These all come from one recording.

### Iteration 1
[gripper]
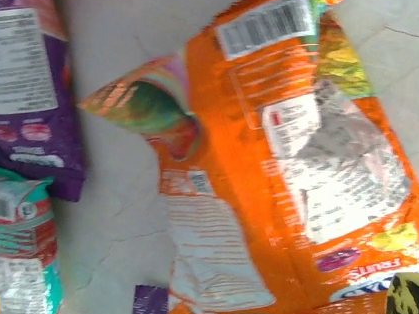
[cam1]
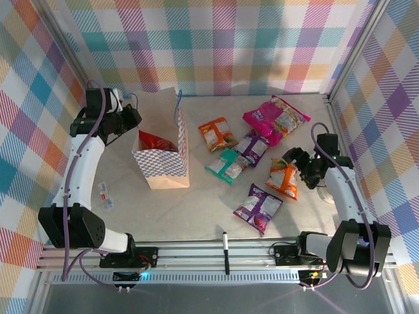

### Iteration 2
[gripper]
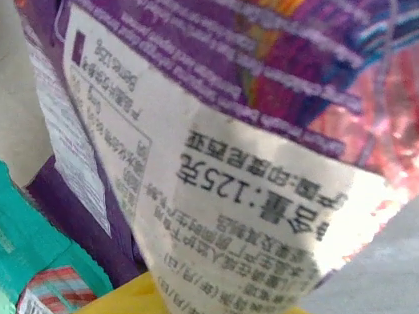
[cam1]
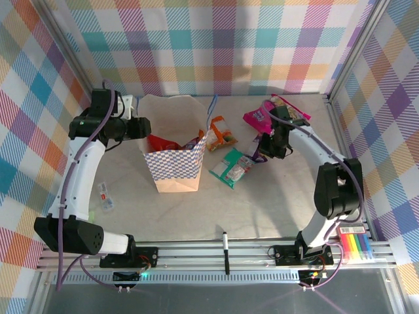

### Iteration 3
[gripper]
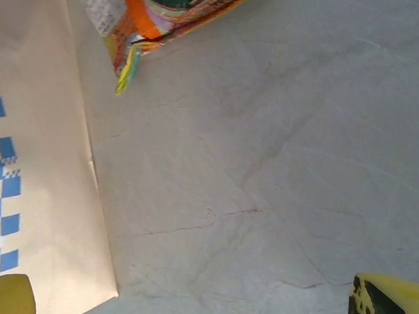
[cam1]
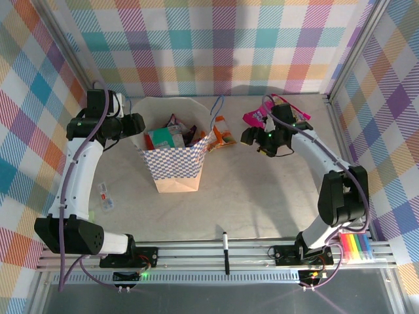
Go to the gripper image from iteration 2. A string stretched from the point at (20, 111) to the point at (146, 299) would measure 5.9 inches.
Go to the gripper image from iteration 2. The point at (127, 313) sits 2.8 inches from the camera.
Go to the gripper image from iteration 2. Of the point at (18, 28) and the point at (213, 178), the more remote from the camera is the point at (18, 28).
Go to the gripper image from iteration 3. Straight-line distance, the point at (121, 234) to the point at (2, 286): 9.6 inches.
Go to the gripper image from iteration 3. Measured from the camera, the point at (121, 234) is 12.5 inches away.
